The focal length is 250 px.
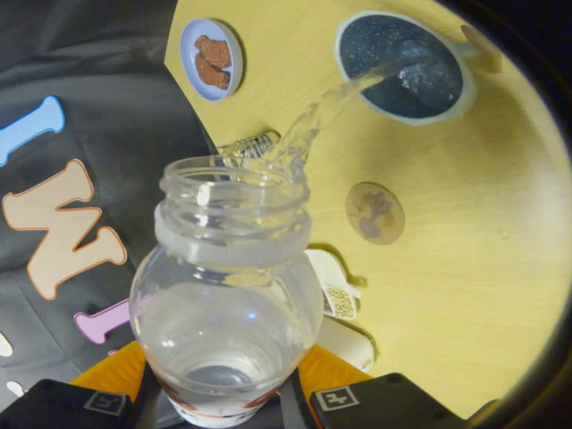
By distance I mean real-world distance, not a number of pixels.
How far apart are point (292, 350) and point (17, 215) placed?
771 mm

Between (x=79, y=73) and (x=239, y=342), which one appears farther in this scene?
(x=79, y=73)

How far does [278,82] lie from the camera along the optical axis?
0.955 feet

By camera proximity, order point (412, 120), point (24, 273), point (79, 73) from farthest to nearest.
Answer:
point (79, 73) > point (24, 273) > point (412, 120)

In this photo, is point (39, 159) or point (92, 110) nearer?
point (39, 159)

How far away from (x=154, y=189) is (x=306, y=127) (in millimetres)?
465

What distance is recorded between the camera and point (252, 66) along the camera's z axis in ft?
0.994

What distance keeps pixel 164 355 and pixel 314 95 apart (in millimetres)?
307

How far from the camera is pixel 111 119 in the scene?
51.5 cm

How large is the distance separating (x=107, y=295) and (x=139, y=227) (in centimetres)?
23.7

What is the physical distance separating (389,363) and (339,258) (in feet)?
0.912

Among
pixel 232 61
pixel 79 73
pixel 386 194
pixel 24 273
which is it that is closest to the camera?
pixel 386 194

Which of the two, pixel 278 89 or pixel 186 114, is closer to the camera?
pixel 278 89

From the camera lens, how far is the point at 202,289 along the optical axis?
66 millimetres

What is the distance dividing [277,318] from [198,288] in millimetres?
27

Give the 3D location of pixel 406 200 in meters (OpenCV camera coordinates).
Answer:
(0.129, -0.019, 0.242)

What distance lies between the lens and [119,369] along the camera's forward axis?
6.8cm

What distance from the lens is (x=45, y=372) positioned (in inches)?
13.09

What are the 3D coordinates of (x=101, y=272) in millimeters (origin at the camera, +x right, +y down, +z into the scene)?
(-470, 168, 497)

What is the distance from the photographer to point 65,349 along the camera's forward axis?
1.313 feet

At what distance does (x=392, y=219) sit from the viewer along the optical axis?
268mm

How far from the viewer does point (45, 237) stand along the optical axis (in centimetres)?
41.7

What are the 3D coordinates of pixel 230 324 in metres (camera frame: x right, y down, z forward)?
(-0.015, 0.037, 0.065)
